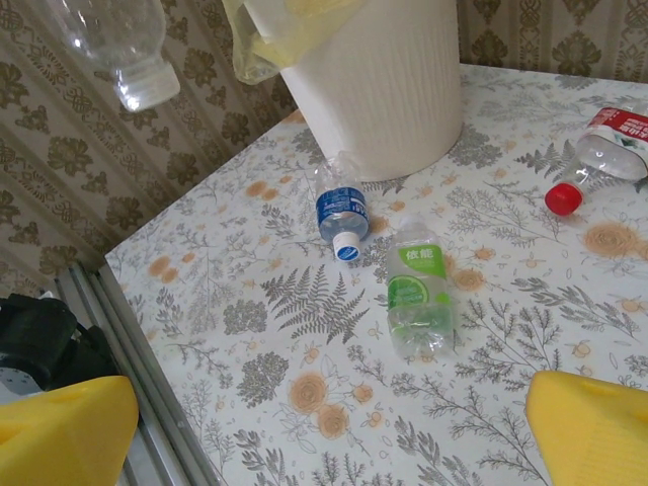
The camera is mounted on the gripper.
1. Relative to the gripper, is the green label at (423, 258) on the left?
No.
2. Quick one: lateral offset from the jaws to the blue label at (342, 199)?
Right 0.8in.
3. State whether the red cap appears left or right of the gripper.
Right.
4. From the fingertips, how far forward (along the gripper axis) is the red cap?
12.2in.
